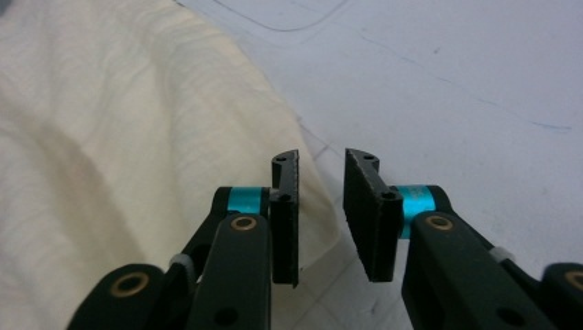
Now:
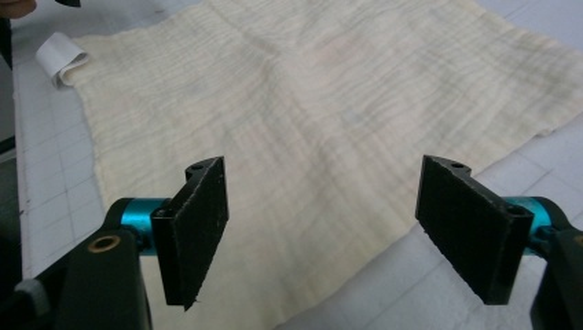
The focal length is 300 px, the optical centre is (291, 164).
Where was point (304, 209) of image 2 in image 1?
hidden
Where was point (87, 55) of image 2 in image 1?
out of view
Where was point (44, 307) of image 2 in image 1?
on the gripper
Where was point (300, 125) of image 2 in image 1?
[123, 176]
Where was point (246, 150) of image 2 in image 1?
[59, 222]
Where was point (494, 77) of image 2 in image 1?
[355, 70]
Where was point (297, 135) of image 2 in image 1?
[119, 191]
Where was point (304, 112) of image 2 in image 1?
[130, 154]
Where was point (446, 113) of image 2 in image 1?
[294, 132]
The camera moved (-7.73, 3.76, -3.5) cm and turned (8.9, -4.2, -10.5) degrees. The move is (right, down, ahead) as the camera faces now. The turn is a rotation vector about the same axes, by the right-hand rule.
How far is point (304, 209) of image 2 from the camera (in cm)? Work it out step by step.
Match in image 1: hidden, so can't triangulate
Depth by eye ≈ 14.9 cm
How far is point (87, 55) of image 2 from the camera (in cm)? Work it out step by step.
Match in image 1: out of view, so can't triangulate
Depth by eye ≈ 27.2 cm
